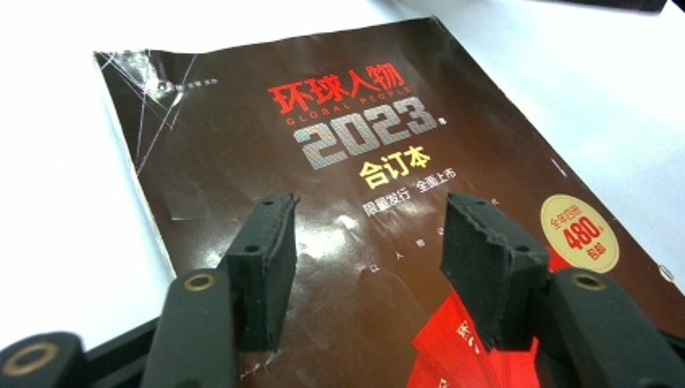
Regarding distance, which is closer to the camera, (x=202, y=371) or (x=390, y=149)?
(x=202, y=371)

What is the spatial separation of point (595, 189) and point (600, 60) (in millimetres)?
159

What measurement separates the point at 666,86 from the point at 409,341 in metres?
0.353

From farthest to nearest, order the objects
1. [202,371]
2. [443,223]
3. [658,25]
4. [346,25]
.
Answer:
[658,25] > [346,25] > [443,223] > [202,371]

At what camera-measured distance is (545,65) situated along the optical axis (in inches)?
10.68

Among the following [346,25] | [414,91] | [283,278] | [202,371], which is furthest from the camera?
[346,25]

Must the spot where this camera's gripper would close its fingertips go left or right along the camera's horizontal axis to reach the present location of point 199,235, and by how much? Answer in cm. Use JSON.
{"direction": "left", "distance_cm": 6.2}

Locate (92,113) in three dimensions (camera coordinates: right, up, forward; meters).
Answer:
(-0.106, 0.034, 0.148)

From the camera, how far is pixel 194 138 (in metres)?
0.148

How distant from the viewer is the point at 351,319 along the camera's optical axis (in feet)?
0.425

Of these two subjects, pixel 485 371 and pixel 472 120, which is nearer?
pixel 485 371

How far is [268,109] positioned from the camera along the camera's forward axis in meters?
0.166

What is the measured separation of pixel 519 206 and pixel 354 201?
9.0cm

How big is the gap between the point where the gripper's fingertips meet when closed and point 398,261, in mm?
41

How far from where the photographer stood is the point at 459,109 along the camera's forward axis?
205mm

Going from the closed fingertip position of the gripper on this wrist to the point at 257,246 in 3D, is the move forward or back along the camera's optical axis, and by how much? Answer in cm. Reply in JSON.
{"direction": "back", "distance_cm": 4.0}

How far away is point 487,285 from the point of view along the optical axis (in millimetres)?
79

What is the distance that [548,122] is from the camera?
0.236m

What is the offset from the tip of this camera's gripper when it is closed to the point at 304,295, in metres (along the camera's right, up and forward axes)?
(-0.023, -0.030, 0.016)

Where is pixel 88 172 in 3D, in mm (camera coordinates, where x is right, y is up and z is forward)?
(-98, 9, 135)

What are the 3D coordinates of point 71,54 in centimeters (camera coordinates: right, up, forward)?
(-12.4, 6.5, 16.0)

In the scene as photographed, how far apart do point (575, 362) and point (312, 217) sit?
0.105m

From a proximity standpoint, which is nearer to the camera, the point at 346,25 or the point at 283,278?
the point at 283,278

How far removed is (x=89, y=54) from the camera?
0.534 ft

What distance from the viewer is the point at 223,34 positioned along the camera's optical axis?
193 mm

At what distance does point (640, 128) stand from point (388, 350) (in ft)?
0.891

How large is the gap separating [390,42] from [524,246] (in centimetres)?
17.8
